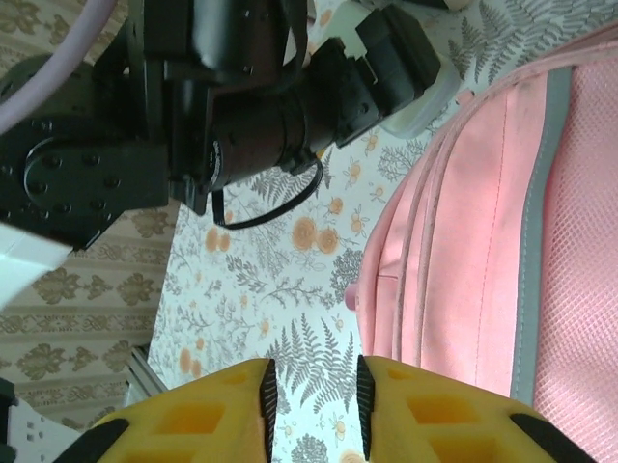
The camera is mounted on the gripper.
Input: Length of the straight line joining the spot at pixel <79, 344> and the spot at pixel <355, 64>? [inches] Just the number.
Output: 28.9
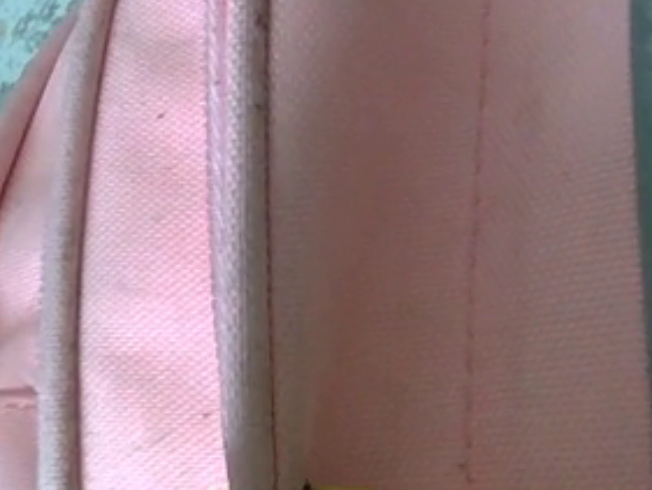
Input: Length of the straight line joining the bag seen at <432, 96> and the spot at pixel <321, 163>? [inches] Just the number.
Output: 0.9
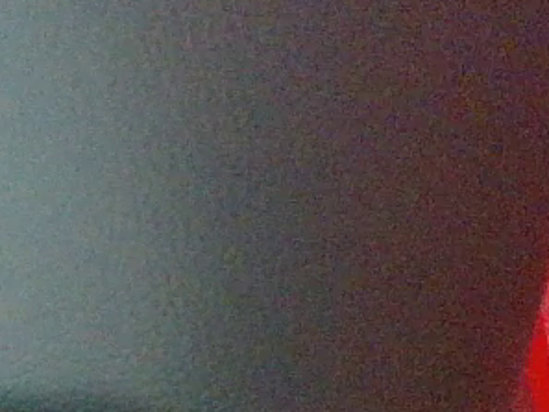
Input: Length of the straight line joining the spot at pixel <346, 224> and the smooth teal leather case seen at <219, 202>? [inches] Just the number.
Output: 0.4
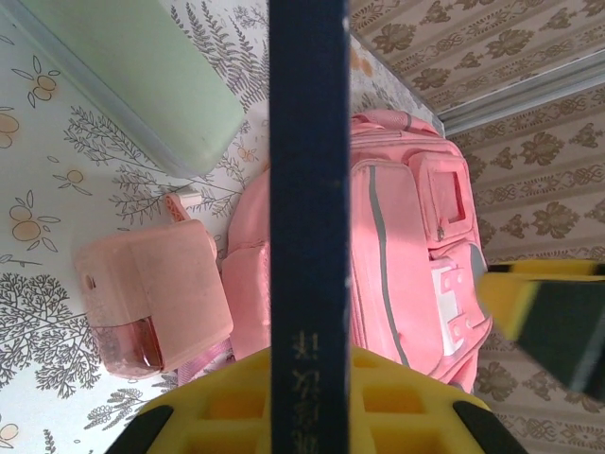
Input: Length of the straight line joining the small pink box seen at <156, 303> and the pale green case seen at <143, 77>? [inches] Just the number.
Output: 5.5
